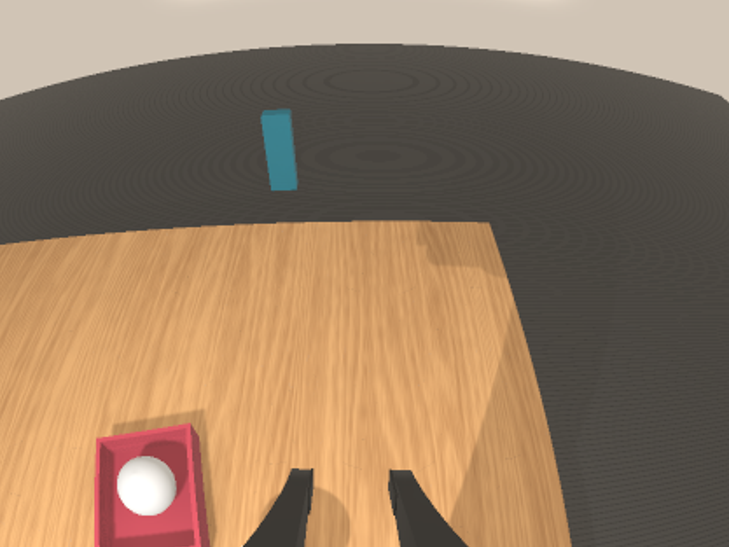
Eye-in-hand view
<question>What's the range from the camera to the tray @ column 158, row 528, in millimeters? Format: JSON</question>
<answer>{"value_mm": 421}</answer>
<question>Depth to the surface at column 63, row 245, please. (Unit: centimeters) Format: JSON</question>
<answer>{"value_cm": 77.3}</answer>
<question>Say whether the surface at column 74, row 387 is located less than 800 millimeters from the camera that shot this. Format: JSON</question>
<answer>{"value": true}</answer>
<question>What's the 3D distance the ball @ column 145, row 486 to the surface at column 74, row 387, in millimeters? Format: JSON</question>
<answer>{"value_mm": 249}</answer>
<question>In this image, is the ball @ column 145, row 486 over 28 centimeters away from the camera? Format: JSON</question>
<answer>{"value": true}</answer>
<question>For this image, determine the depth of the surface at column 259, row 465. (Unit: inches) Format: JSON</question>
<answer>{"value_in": 19.2}</answer>
